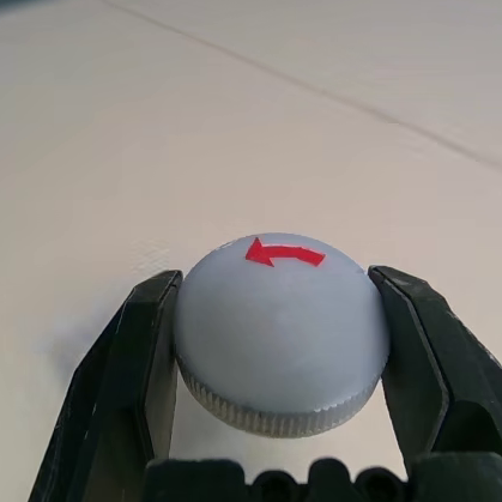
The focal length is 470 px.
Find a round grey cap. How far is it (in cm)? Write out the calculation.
Pixel: (282, 336)
Edges: (175, 335), (387, 335)
Size in the image = 387 - 175 = 212 px
Physical size ≈ 5.0 cm
Depth = focal length · physical size / size in the image = 470 · 5.0 / 212 = 11.1 cm
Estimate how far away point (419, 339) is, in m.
0.10
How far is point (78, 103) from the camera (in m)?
0.54
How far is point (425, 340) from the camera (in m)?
0.10
